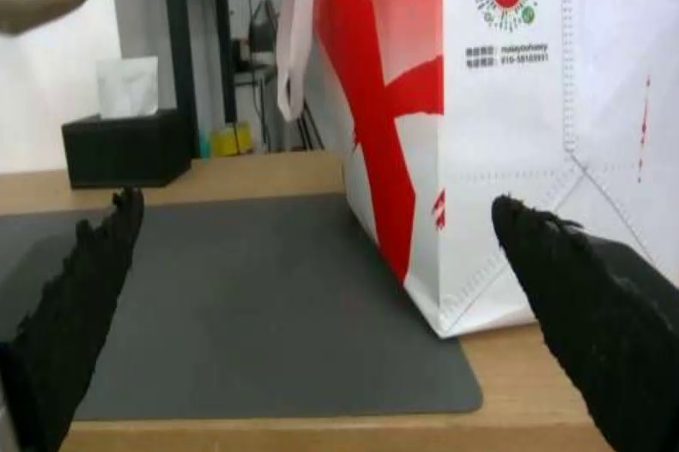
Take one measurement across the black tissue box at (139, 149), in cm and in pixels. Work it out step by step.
True span ≈ 22.3 cm
Edges: (66, 155), (188, 146)
Span in pixels = √((188 - 66)² + (155 - 146)²) = 122 px
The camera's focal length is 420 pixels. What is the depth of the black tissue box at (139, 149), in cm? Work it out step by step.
Distance from the camera = focal length · true span / span in pixels = 420 · 22.3 / 122 = 76.8 cm
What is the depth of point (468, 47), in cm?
29.4
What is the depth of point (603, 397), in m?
0.087
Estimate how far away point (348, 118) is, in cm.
37.9
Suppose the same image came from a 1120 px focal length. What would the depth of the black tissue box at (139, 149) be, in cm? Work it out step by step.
Distance from the camera = focal length · true span / span in pixels = 1120 · 22.3 / 122 = 204.7 cm
